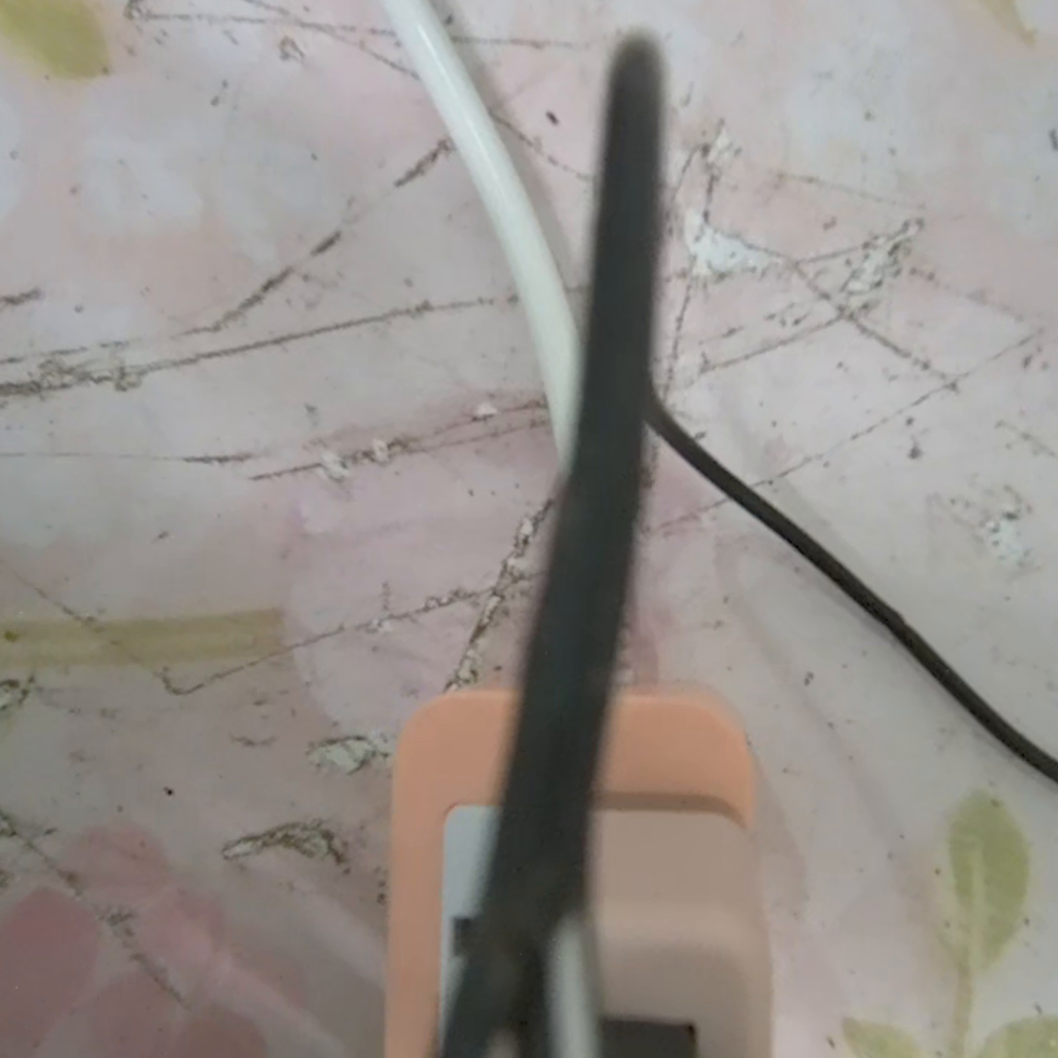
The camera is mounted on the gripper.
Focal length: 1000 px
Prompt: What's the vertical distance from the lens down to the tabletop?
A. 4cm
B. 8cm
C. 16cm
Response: C.

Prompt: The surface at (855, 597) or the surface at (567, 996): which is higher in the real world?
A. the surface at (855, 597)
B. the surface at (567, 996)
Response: B.

